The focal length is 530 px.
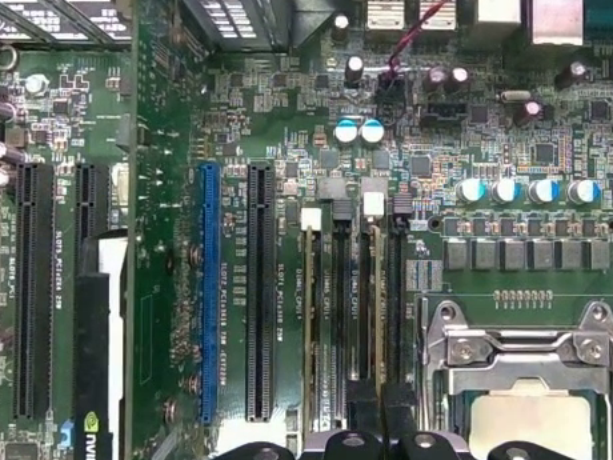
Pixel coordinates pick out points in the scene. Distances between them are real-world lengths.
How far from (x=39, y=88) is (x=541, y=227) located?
0.626ft

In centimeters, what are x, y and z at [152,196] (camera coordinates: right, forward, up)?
(-3.8, 13.5, 0.8)

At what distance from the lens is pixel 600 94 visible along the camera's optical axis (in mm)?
187

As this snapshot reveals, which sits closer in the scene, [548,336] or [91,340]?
[91,340]

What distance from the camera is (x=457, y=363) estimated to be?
0.19 meters

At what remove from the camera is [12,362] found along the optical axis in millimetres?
201

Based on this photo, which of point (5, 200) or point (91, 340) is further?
point (5, 200)

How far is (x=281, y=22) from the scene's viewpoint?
17.5 centimetres

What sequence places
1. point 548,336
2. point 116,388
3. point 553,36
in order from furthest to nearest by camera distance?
point 548,336 > point 553,36 > point 116,388

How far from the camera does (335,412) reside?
0.19 metres

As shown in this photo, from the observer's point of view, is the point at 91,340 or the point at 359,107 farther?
the point at 359,107

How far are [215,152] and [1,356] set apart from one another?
0.351ft

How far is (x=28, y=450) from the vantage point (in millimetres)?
201

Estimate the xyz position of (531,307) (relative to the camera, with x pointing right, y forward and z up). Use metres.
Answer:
(0.082, 0.190, -0.028)

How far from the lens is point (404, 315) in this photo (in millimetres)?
190

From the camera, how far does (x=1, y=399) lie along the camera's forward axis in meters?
0.20

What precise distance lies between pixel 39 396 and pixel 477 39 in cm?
20.0

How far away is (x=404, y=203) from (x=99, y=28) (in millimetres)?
119

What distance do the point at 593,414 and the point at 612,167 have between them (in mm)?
90

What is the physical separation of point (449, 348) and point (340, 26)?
0.397 ft

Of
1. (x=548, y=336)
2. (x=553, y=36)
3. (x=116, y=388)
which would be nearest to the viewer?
(x=116, y=388)

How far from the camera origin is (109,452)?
0.13 metres

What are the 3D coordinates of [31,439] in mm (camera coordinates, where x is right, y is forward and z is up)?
(-99, 201, -76)
